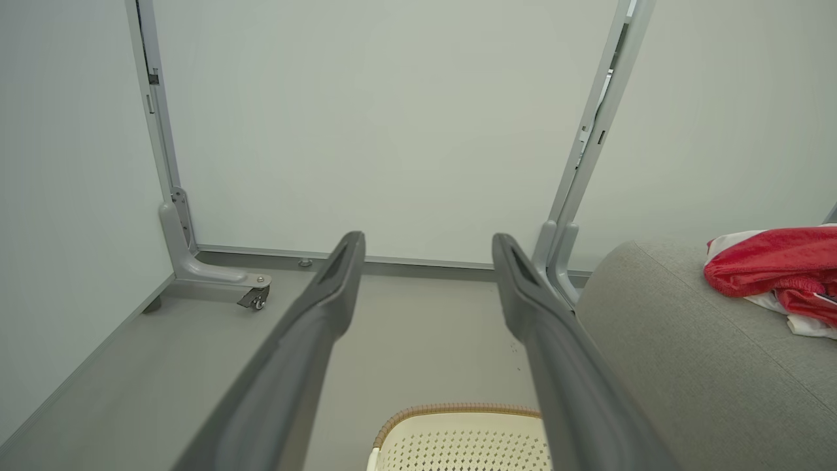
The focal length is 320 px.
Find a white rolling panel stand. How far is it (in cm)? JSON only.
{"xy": [376, 116], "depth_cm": 72.4}
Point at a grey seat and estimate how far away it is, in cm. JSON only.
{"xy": [730, 380], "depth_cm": 39.5}
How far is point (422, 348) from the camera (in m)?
0.731
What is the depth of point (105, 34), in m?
0.458
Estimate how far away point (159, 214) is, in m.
0.640
